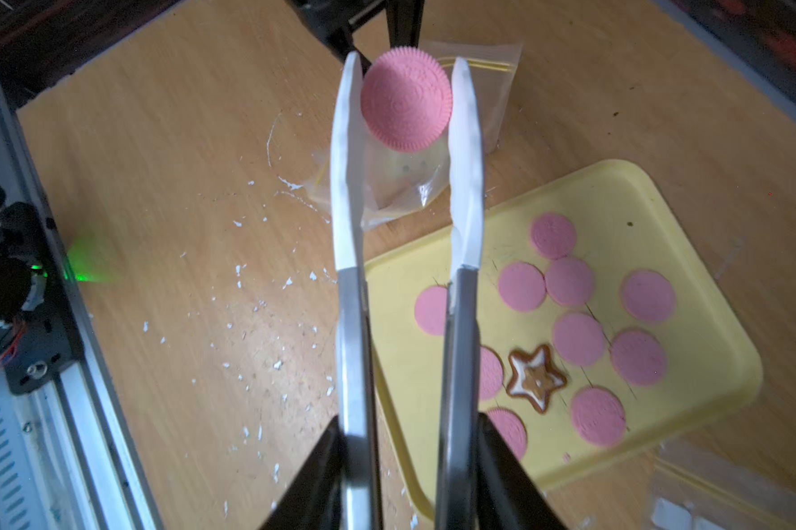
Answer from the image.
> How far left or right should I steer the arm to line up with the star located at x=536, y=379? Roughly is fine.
Right 5in.
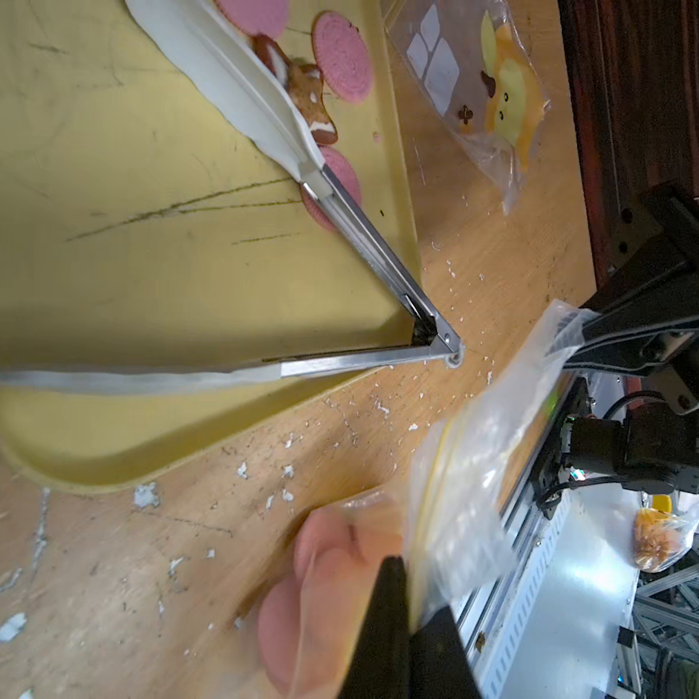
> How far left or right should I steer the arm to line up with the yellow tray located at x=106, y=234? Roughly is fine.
Left 4in.
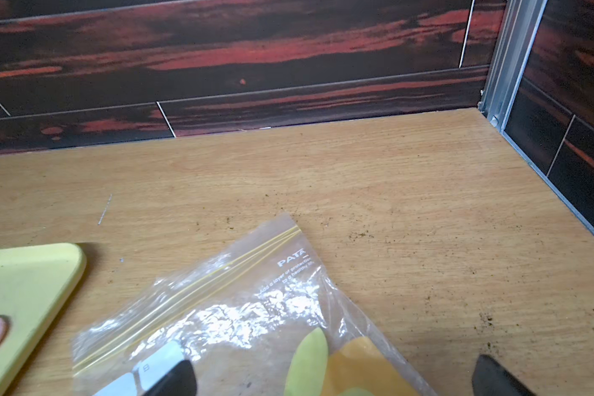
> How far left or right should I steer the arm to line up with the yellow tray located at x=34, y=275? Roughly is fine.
Left 10in.
